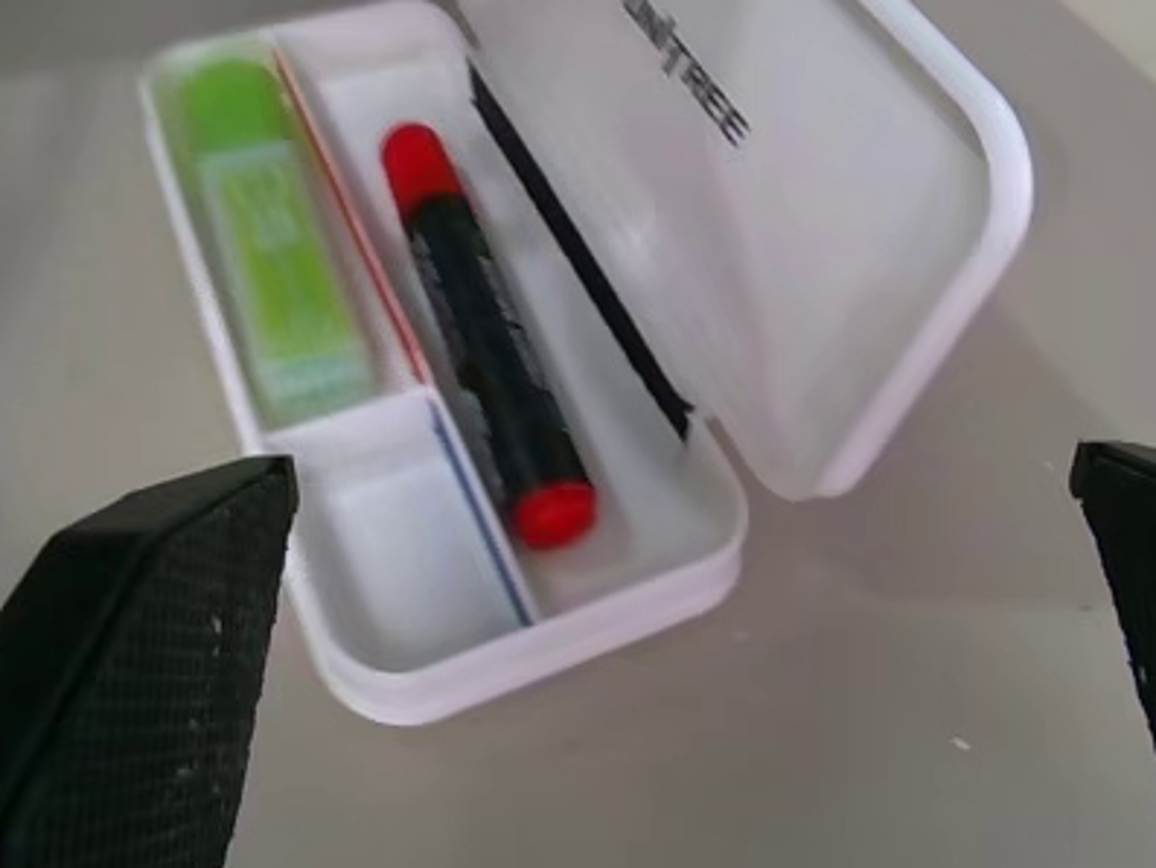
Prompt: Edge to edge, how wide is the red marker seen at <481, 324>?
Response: 1.5 cm.

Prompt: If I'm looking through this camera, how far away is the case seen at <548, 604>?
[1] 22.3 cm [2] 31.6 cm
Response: 1

